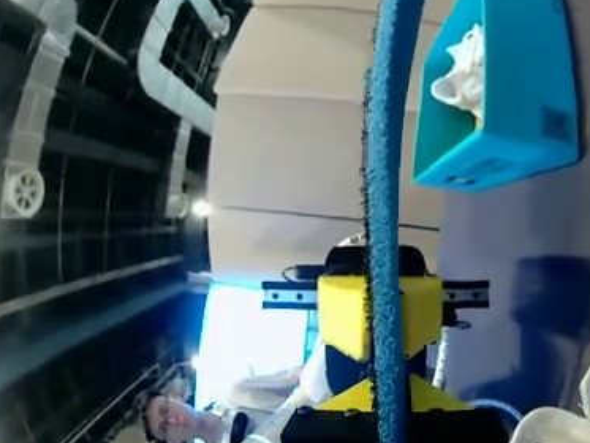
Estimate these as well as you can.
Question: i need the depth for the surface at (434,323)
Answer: 0.11 m.

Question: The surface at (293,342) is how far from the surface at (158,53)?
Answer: 4.76 m.

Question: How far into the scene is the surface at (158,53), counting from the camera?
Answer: 4.46 m.

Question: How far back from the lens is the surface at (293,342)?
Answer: 1.85 m.

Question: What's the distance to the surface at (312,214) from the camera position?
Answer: 1.96 m.

